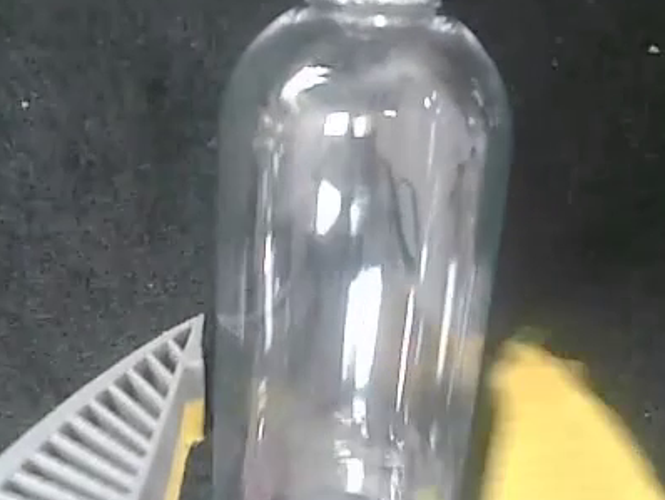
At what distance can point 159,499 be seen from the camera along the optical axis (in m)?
0.101

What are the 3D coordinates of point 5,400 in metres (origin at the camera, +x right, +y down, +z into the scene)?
(-0.069, 0.032, 0.159)

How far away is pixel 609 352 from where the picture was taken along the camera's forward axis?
0.151 m

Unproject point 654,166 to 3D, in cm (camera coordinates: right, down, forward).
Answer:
(5.6, -1.5, 13.6)

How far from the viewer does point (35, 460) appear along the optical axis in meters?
0.097

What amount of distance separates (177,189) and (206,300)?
23 millimetres

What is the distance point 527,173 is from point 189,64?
63 mm

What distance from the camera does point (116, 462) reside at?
0.099 meters

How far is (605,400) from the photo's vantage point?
0.509 ft

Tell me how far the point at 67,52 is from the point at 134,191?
0.027 m

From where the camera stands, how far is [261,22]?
0.129 metres

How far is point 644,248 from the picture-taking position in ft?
0.467

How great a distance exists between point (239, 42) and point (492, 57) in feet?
0.141

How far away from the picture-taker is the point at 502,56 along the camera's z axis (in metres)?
0.130

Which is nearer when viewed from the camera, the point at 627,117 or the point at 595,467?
the point at 595,467

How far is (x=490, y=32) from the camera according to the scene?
129 millimetres

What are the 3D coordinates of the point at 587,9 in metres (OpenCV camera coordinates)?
(0.042, -0.039, 0.127)

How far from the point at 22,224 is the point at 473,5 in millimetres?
92

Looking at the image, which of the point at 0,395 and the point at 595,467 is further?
the point at 0,395

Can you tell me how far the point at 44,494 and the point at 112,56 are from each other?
75 millimetres

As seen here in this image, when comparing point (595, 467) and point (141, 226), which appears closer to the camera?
point (595, 467)
